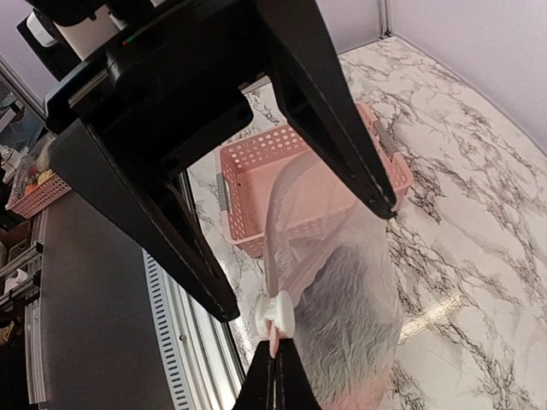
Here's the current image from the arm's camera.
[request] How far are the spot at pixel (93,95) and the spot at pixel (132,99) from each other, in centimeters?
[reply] Roughly 1.8 cm
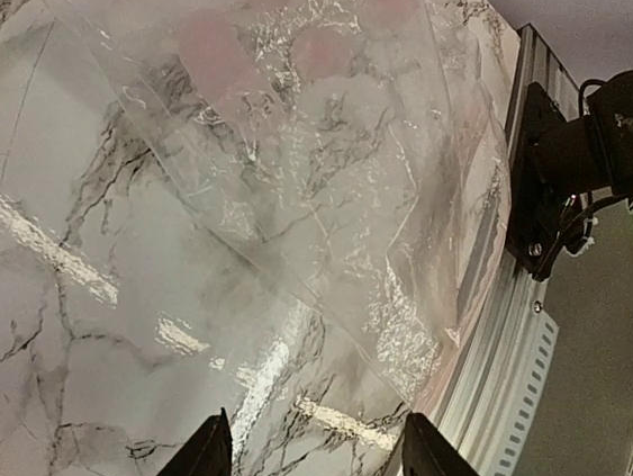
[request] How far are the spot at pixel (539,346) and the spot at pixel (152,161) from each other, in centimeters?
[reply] Roughly 30.7 cm
